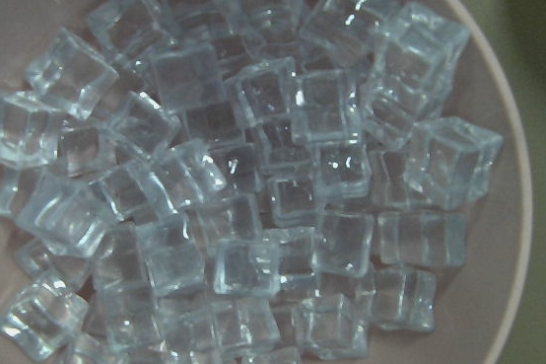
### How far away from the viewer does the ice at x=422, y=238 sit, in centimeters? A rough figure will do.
17

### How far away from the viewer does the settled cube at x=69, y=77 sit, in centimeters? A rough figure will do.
17

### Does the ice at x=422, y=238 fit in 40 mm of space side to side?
Yes

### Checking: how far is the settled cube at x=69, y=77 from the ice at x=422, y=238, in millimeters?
142

